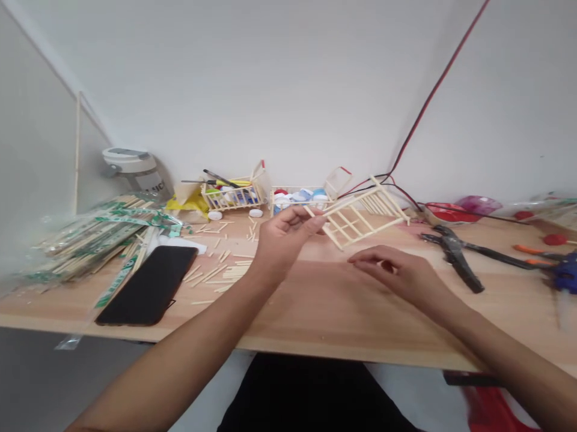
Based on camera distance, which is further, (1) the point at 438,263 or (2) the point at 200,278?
(1) the point at 438,263

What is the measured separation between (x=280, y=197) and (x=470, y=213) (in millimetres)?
449

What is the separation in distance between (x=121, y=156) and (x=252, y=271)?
15.86 inches

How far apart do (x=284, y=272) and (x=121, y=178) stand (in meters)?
0.48

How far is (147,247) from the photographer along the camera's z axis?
360 millimetres

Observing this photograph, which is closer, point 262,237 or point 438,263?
point 262,237

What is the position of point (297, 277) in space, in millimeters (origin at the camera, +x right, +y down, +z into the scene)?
(14, 135, 316)

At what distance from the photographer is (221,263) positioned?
13.78 inches

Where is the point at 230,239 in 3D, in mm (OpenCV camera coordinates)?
(-122, 65, 403)

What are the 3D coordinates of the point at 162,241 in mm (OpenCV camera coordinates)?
(-254, 69, 384)

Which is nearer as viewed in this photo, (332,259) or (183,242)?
(332,259)

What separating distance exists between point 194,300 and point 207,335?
0.348ft

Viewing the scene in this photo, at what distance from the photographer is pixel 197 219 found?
1.429 ft

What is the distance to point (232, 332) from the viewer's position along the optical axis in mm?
205

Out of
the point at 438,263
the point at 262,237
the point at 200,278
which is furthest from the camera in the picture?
the point at 438,263

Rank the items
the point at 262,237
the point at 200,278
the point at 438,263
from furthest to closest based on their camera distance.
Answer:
1. the point at 438,263
2. the point at 200,278
3. the point at 262,237

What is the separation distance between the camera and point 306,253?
1.188ft

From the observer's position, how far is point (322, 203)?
38.8 cm

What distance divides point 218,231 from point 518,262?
0.60 metres

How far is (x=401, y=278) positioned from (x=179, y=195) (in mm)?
448

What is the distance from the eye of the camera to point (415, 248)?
393 millimetres

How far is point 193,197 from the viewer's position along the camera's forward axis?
1.521ft

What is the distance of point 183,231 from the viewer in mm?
415
